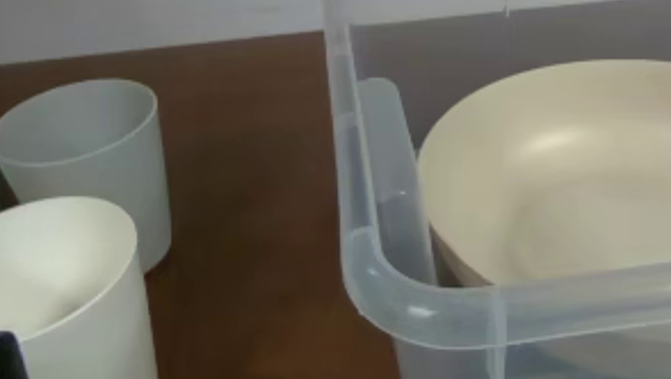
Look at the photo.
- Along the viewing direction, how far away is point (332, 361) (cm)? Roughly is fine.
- 33 cm
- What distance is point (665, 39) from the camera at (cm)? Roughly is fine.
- 40 cm
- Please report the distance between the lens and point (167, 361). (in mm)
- 341 mm
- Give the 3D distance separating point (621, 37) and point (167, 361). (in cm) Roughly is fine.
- 29 cm
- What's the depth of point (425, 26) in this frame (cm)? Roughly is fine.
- 39 cm
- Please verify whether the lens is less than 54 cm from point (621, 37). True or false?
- True
